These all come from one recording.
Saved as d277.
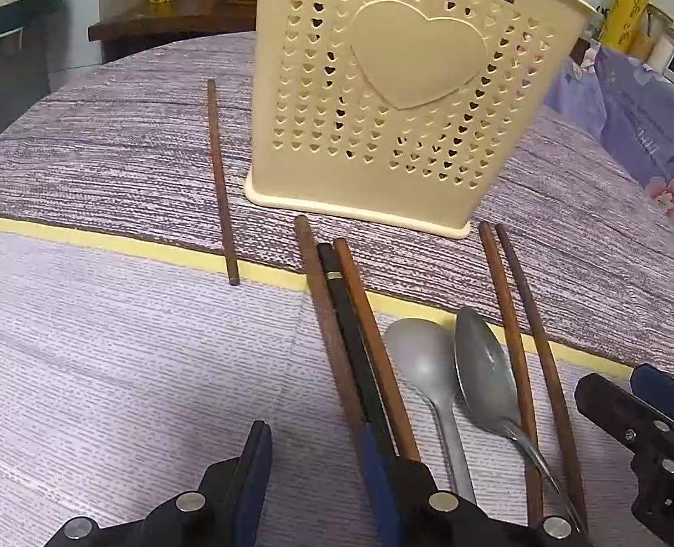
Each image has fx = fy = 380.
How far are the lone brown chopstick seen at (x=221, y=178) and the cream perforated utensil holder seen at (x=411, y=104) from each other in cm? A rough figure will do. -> About 11 cm
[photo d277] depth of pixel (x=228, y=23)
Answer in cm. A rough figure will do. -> About 61 cm
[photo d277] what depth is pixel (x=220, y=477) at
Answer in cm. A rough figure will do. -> About 8 cm
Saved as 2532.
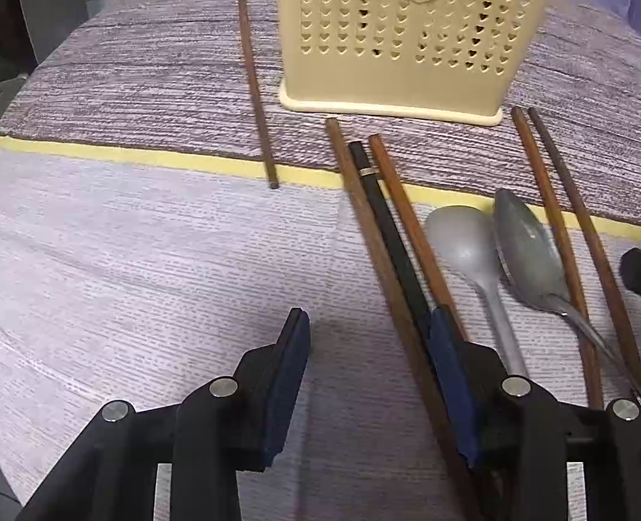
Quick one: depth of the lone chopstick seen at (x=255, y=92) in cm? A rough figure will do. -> About 20 cm
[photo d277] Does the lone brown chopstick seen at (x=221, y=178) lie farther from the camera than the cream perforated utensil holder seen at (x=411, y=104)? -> Yep
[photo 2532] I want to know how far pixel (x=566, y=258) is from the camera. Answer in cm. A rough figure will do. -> About 14 cm
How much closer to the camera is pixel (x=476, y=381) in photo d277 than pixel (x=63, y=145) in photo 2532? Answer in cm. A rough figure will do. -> 4 cm
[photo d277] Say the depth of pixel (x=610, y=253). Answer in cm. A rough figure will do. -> About 26 cm
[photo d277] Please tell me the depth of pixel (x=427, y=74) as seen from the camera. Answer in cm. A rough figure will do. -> About 14 cm
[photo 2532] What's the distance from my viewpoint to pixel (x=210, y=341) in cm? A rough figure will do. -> About 13 cm
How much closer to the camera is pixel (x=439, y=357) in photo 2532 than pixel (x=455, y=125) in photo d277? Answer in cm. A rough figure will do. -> 6 cm
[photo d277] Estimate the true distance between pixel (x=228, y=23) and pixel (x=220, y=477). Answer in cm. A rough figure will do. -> About 78 cm
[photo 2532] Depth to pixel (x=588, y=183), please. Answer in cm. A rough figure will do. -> About 17 cm
